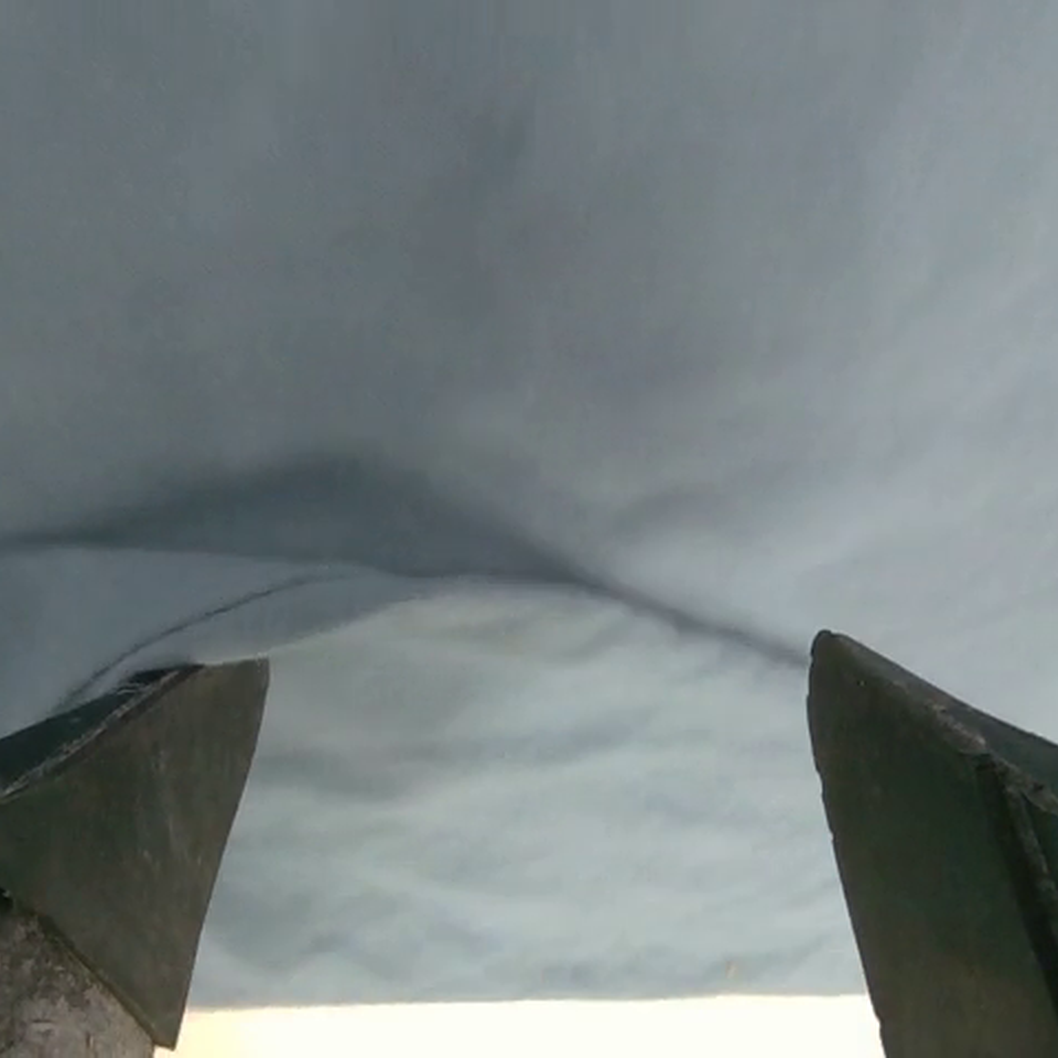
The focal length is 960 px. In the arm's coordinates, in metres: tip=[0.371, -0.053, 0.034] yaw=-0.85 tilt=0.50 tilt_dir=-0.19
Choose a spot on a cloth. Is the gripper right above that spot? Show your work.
Cloth: pixel (536, 397)
Going straight down, the gripper lands at: (474, 562)
Error right in the picture ≈ 0.011 m
Error up in the picture ≈ 0.032 m
Picture right, in the arm's axes = (cos(yaw), sin(yaw)) = (cos(-0.85), sin(-0.85)) = (0.660, -0.751)
Picture up, in the arm's axes = (-sin(yaw), cos(yaw)) = (0.751, 0.660)
Move = error right · picture right + error up · picture up = 0.011 · (0.660, -0.751) + 0.032 · (0.751, 0.660) = (0.031, 0.013) m
New position = tip + move = (0.371, -0.053) + (0.031, 0.013) = (0.402, -0.040) m
Distance to move = √(0.031² + 0.013²) = 0.034 m
Lined up (within 0.02 m)? 0.034 ≥ 0.02, so no
